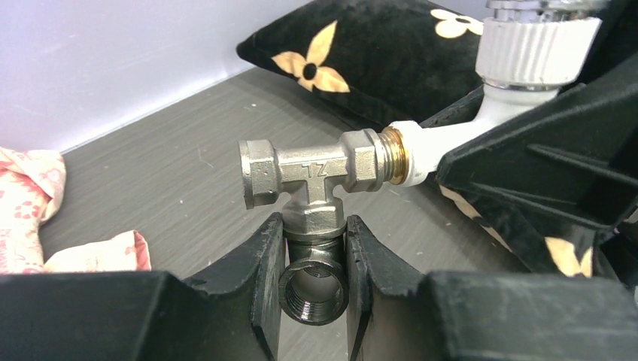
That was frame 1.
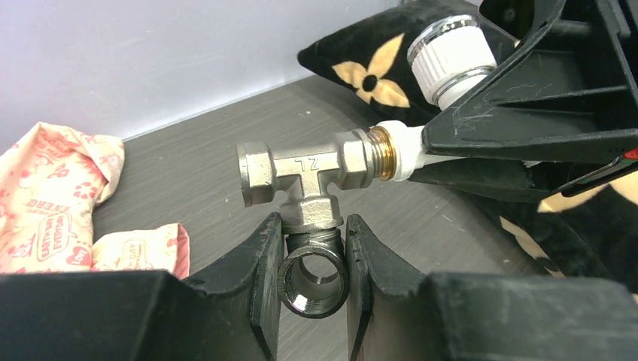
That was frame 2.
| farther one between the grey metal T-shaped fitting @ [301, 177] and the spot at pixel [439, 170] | spot at pixel [439, 170] |
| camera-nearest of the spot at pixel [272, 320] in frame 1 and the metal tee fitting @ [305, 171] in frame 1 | spot at pixel [272, 320] in frame 1 |
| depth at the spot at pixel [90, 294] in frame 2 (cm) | 3 |
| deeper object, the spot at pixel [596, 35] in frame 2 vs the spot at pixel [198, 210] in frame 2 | spot at pixel [198, 210] in frame 2 |
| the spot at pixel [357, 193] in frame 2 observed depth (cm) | 52 |
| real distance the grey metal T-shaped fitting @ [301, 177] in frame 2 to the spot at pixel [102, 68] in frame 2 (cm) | 50 |
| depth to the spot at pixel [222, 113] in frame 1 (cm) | 63 |
